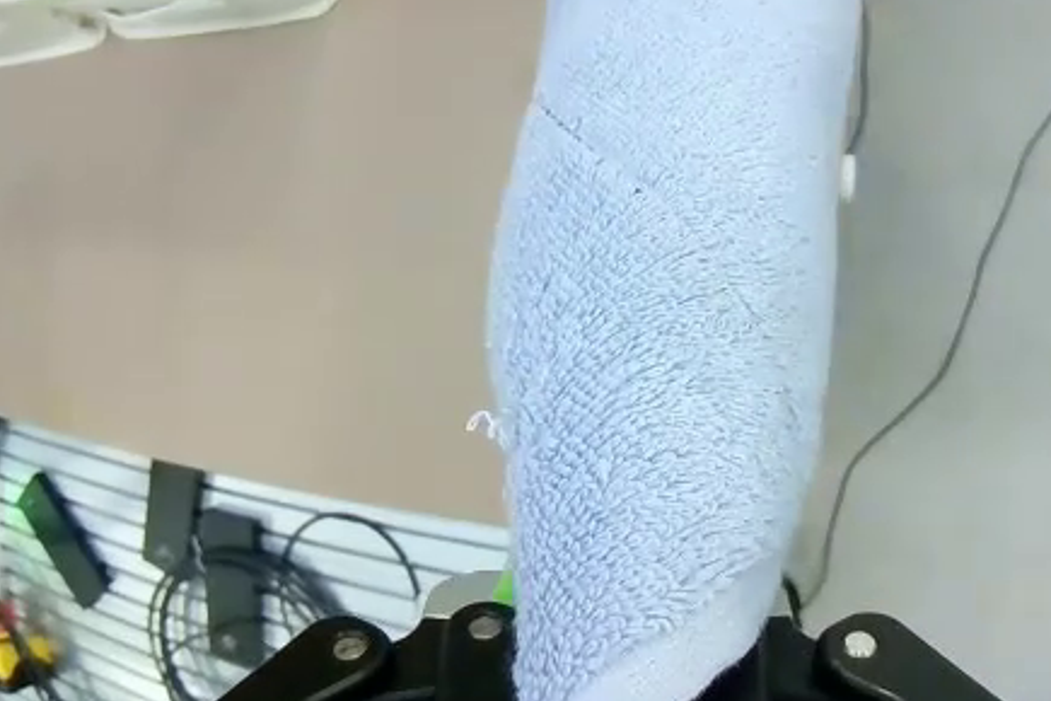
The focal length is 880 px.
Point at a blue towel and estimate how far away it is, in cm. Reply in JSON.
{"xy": [663, 293], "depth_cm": 11.5}
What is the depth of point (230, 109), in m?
0.581
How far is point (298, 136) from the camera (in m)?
0.566
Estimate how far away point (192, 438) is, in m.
0.598
